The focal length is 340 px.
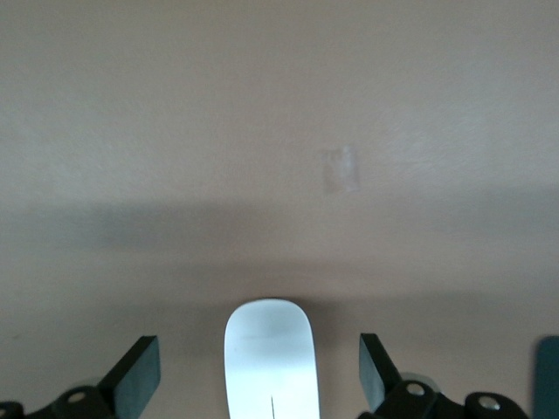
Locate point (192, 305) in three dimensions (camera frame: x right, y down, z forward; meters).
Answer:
(-0.061, 0.063, 0.231)

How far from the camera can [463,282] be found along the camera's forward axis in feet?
0.731

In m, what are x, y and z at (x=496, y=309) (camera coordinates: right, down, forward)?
(0.143, 0.064, 0.223)

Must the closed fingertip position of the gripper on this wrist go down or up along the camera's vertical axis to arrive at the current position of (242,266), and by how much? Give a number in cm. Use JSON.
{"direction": "up", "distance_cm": 2.6}

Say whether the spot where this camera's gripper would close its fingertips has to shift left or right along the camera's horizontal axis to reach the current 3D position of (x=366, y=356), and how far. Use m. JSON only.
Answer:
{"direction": "right", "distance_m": 0.044}

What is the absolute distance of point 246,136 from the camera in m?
0.220

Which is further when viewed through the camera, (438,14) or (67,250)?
(67,250)

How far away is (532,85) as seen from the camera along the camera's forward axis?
211mm

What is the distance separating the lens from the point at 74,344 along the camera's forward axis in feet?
0.775

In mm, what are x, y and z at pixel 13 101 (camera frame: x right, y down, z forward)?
(-179, -74, 224)

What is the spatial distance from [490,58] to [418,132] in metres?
0.063

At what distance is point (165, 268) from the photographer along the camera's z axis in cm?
22.9

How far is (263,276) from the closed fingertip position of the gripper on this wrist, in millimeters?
66

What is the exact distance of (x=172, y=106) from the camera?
0.220 m

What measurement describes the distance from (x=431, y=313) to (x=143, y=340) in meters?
0.179

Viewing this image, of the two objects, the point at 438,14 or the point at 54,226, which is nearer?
the point at 438,14

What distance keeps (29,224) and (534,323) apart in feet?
1.141

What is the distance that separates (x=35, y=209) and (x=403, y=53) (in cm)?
26.5

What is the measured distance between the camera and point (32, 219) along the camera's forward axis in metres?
0.230

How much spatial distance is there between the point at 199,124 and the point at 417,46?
0.147 meters

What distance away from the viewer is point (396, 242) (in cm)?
22.2

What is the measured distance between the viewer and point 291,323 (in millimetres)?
222

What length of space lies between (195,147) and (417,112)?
0.145 metres

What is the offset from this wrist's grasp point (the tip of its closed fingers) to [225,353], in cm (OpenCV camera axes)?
(-2.7, 3.0, 5.9)
